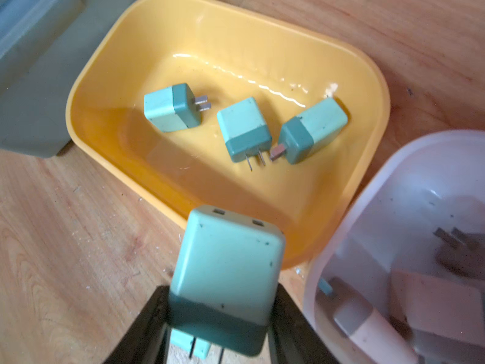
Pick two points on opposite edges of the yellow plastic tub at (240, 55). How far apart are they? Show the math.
True span ≈ 24.5 cm
Opposite edges: (85, 66), (363, 174)
Span in the image = √((363 - 85)² + (174 - 66)²) = 298 px
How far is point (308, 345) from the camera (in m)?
0.062
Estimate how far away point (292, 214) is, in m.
0.190
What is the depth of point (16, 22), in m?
0.158
